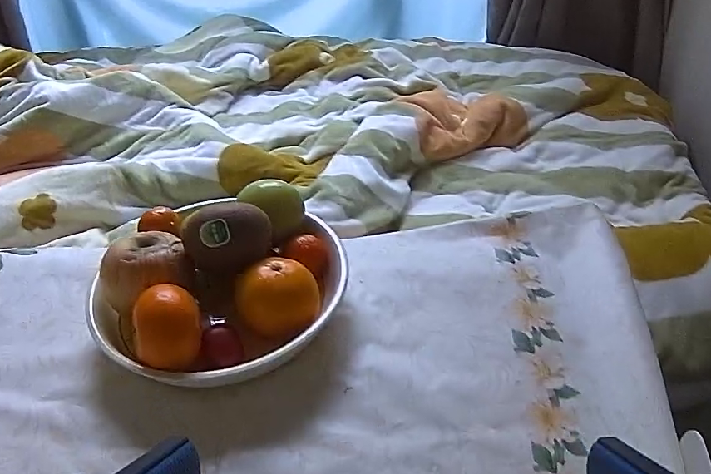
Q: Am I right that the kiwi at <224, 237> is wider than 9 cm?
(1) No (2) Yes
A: (1)
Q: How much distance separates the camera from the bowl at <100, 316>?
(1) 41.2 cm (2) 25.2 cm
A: (1)
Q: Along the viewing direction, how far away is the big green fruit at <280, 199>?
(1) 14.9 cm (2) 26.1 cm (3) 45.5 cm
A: (3)
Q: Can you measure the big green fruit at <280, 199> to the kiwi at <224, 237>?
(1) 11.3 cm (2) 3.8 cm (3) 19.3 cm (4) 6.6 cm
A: (4)
